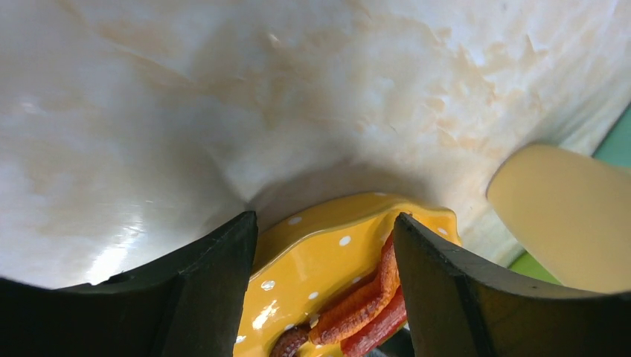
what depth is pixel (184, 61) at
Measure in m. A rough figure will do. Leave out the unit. 0.10
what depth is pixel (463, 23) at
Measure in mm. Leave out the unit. 137
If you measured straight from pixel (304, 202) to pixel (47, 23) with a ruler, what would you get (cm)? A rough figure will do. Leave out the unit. 11
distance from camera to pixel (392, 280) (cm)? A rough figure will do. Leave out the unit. 20
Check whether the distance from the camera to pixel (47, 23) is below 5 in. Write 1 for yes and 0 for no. 1
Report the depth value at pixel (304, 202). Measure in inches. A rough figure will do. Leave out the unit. 6
